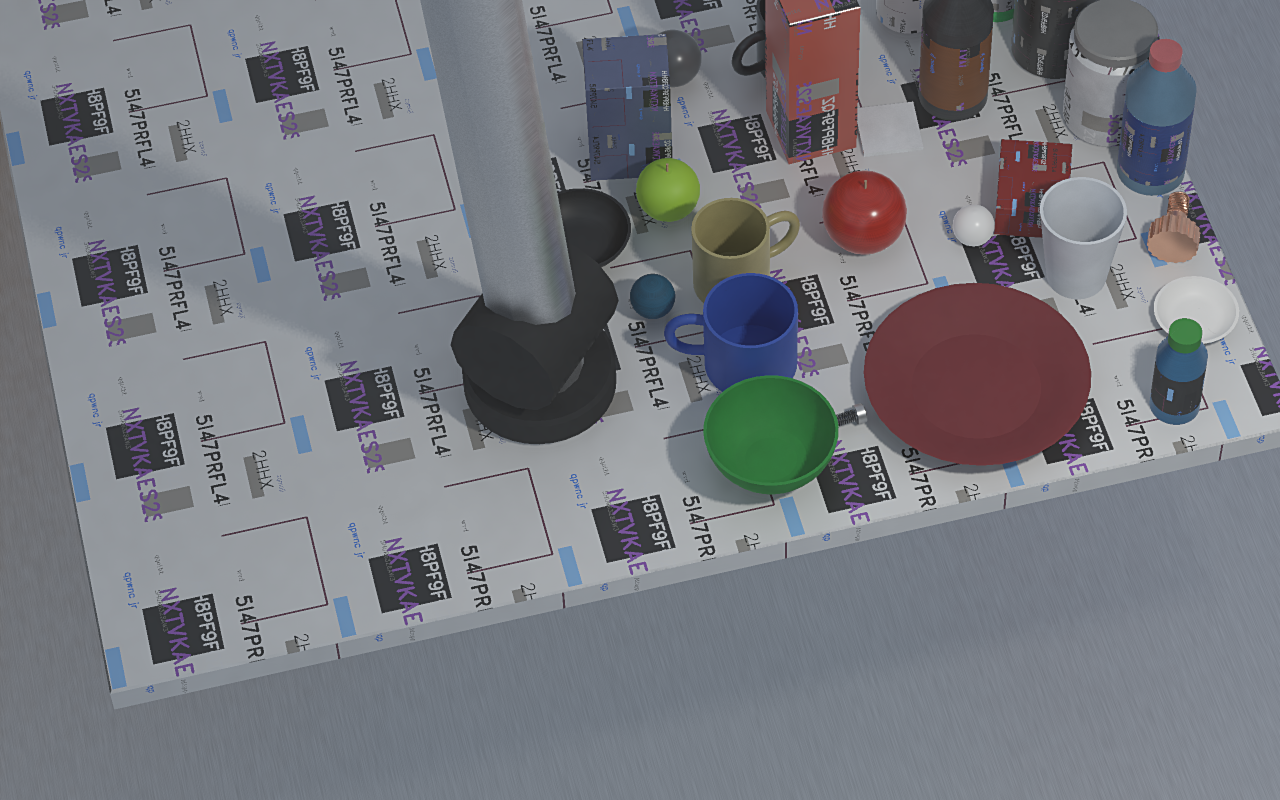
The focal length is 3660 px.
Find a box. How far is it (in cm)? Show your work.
Location: (1027, 183)
Opposite edges: (1030, 236), (1037, 142)
Apparent size = √((1037 - 1030)² + (236 - 142)²) = 94 px
Physical size ≈ 9.4 cm
Depth = focal length · physical size / apparent size = 3660 · 9.4 / 94 = 366.0 cm
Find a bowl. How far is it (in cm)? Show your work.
Location: (771, 434)
Opposite edges: (726, 477), (814, 389)
Apparent size = √((814 - 726)² + (477 - 389)²) = 124 px
Physical size ≈ 11.5 cm
Depth = focal length · physical size / apparent size = 3660 · 11.5 / 124 = 339.4 cm
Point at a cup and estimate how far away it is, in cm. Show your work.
Location: (1080, 234)
Opposite edges: (1083, 177), (1083, 298)
Apparent size = 298 - 177 = 121 px
Physical size ≈ 11.4 cm
Depth = focal length · physical size / apparent size = 3660 · 11.4 / 121 = 344.8 cm
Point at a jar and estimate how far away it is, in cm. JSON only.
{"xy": [1104, 66], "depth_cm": 346.7}
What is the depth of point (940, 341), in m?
3.420
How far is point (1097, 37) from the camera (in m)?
3.468
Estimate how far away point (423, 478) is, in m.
3.350
